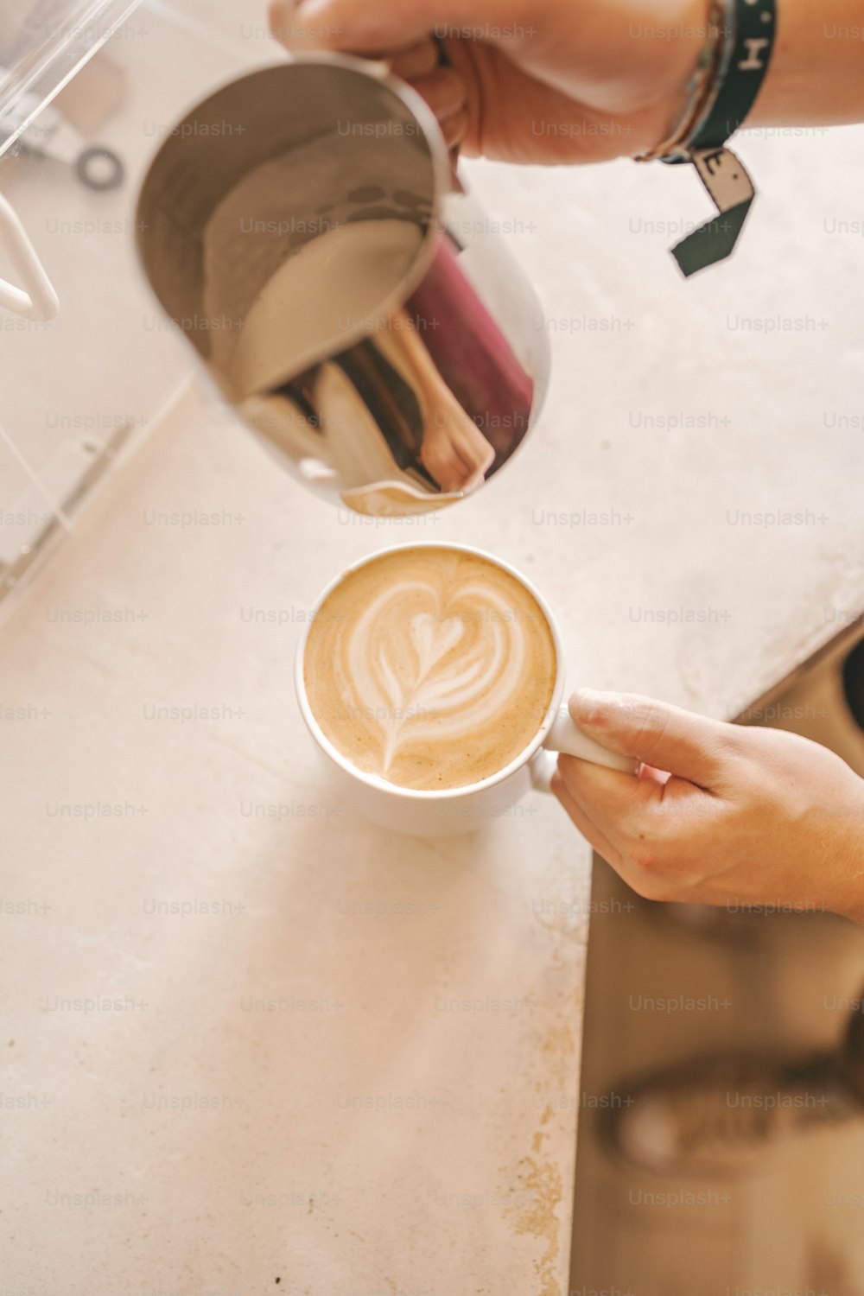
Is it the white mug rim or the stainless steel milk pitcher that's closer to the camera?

stainless steel milk pitcher

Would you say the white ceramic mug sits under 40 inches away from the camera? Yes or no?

Yes

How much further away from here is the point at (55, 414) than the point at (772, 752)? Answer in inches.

6.0

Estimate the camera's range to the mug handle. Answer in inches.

17.7

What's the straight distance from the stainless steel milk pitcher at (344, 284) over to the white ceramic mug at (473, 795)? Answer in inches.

7.4

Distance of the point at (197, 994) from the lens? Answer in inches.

20.6

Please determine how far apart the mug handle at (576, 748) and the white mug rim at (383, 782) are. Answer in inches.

2.9

